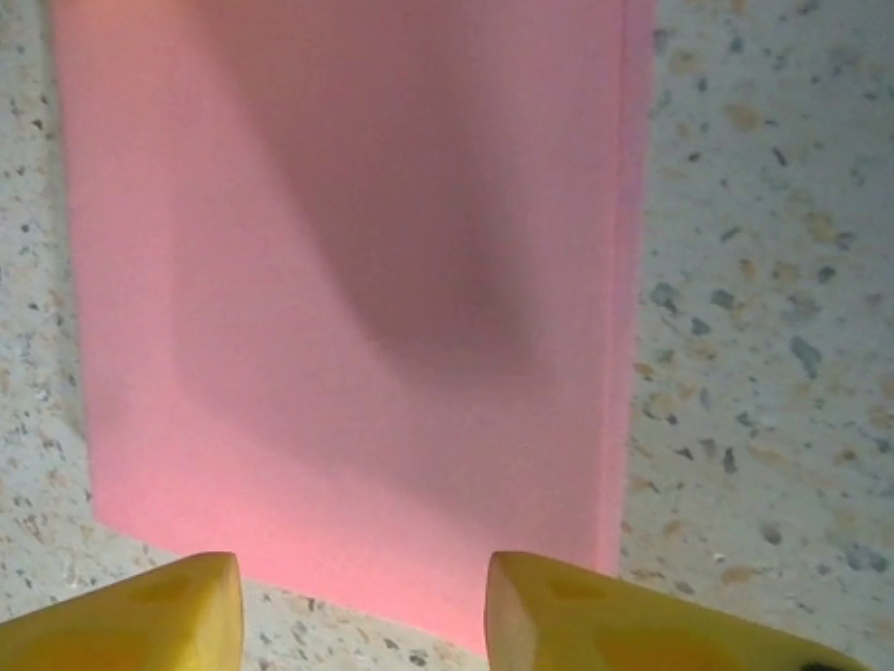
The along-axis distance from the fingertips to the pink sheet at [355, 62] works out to 36 millimetres.
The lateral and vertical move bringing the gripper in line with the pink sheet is 1 millimetre to the left and 57 millimetres up.
